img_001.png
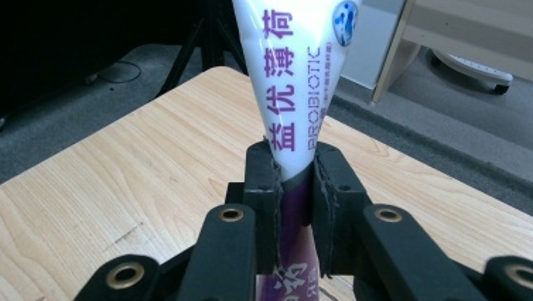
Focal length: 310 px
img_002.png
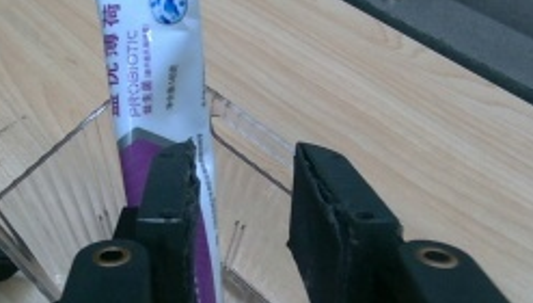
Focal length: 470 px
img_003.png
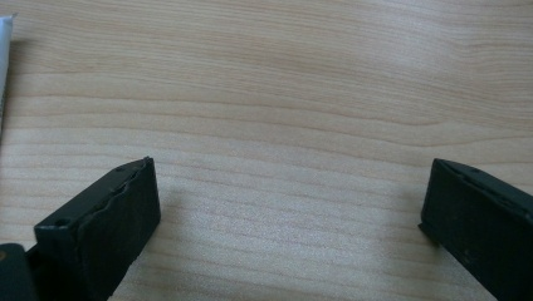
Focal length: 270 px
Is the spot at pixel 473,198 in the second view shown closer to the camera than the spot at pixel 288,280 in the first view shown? No
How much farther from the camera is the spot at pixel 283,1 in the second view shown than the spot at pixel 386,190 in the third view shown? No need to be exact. 30 centimetres
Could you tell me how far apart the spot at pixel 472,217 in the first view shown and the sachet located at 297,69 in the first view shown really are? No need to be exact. 33 centimetres
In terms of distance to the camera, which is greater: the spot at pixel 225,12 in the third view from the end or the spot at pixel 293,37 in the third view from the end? The spot at pixel 225,12 in the third view from the end
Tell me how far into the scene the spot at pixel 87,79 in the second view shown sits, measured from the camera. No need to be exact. 32 centimetres
